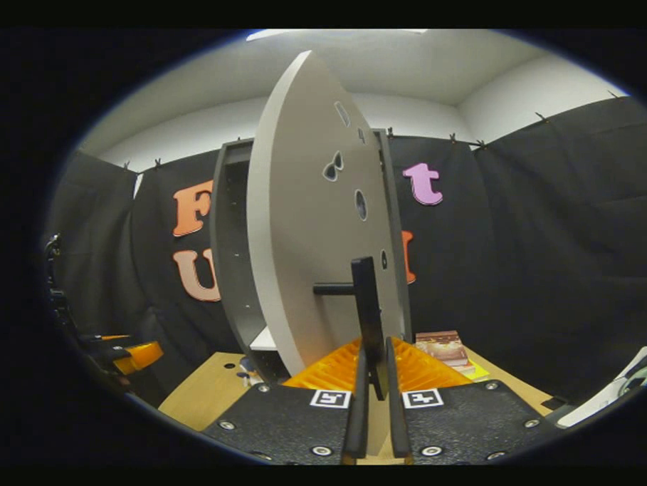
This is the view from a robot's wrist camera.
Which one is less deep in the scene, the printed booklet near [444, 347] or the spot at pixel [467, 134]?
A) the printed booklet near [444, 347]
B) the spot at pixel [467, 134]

A) the printed booklet near [444, 347]

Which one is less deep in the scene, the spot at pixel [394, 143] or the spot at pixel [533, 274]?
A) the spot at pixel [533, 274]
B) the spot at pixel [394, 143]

A) the spot at pixel [533, 274]

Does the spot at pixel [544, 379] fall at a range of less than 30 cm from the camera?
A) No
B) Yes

A) No

